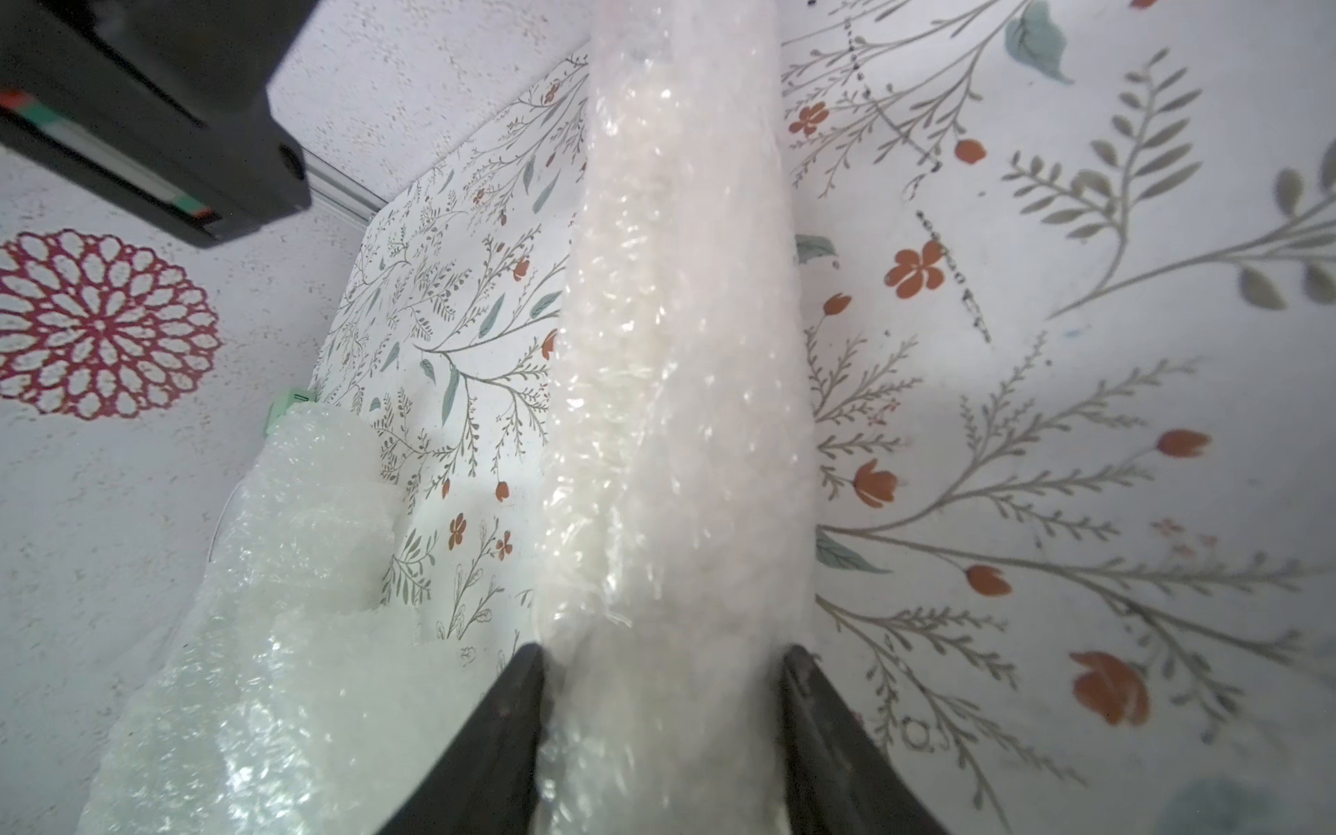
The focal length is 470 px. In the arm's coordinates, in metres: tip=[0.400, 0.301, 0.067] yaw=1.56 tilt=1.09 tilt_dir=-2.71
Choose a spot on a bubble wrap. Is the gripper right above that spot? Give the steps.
Bubble wrap: pixel (294, 720)
Where the gripper would land: (774, 673)
Gap right in the picture ≈ -0.123 m
Gap up in the picture ≈ -0.013 m
Picture right, in the arm's axes = (cos(yaw), sin(yaw)) = (cos(1.56), sin(1.56)) = (0.011, 1.000)
Picture up, in the arm's axes = (-sin(yaw), cos(yaw)) = (-1.000, 0.011)
Move = gap right × picture right + gap up × picture up = -0.123 × (0.011, 1.000) + (-0.013) × (-1.000, 0.011) = (0.012, -0.123) m
New position = tip + move = (0.400, 0.301) + (0.012, -0.123) = (0.412, 0.178) m
Distance to move = √(0.012² + (-0.123)²) = 0.124 m
Lined up (within 0.02 m)? 0.124 ≥ 0.02, so no
